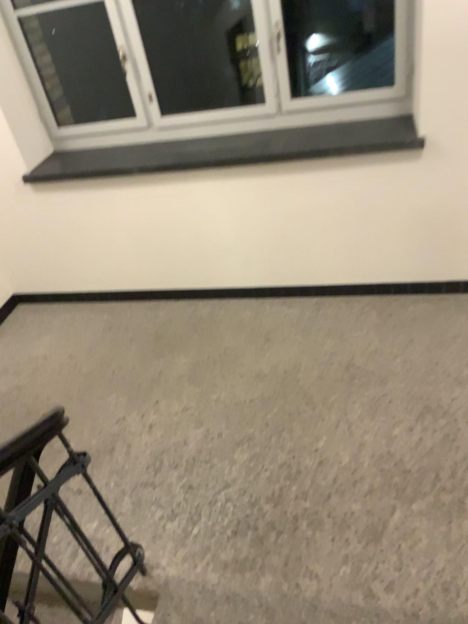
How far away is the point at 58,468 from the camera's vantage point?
4.78 ft

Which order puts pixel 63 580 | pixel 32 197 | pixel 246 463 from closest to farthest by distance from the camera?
pixel 63 580 → pixel 246 463 → pixel 32 197

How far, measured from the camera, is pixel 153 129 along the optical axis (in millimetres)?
3244

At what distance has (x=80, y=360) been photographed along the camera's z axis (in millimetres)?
3305

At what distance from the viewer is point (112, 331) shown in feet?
11.5

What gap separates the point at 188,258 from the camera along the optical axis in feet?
11.1

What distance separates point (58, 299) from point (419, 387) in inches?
103

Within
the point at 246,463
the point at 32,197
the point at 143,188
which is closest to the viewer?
the point at 246,463

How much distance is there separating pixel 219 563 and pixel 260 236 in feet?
6.08

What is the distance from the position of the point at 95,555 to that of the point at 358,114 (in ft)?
8.47

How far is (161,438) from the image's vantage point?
8.71 feet

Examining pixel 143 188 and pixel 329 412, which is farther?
pixel 143 188

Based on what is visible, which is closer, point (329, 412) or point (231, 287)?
point (329, 412)

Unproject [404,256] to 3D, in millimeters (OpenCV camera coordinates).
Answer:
(1024, -294, 3061)

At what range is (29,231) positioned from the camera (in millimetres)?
3535

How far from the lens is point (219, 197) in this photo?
10.1 ft

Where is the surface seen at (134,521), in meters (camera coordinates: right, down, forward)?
(-0.44, 0.96, 2.29)

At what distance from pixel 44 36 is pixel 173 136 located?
1133 mm

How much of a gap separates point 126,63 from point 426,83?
169 centimetres

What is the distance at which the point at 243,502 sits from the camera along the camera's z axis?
2277 millimetres

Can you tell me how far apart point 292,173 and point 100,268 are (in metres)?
1.52

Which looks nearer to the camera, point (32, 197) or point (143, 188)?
point (143, 188)

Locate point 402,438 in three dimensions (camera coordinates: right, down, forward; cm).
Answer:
(79, 62, 239)
